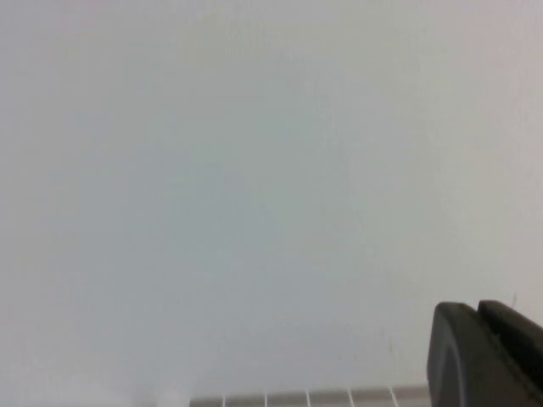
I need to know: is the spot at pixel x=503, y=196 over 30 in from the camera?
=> Nope.
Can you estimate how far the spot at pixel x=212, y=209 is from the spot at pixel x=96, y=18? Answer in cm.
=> 21.2 cm.
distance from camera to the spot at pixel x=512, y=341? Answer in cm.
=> 9.1 cm.
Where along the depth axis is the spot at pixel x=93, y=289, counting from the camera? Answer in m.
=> 0.559 m.
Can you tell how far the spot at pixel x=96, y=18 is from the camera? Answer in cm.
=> 46.4 cm.
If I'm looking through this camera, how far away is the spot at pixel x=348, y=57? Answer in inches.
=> 19.9 in.
